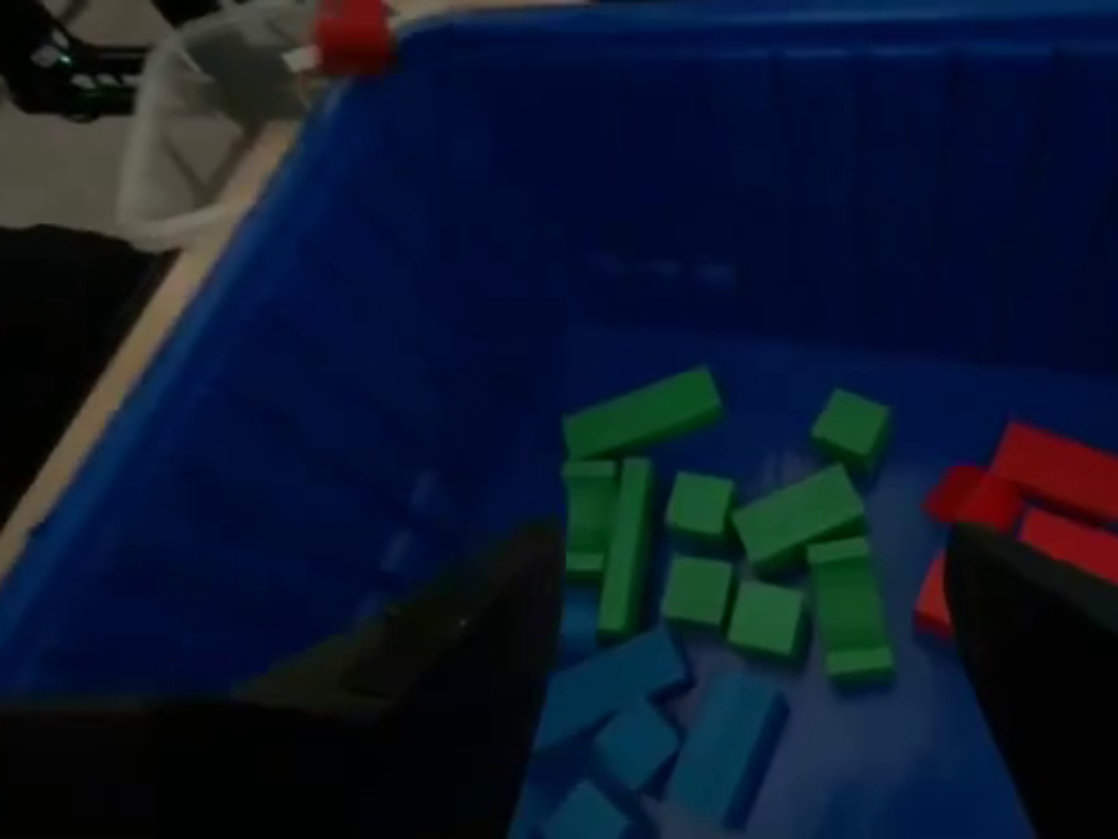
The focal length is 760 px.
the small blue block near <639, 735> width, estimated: 3 cm
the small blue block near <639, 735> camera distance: 34 cm
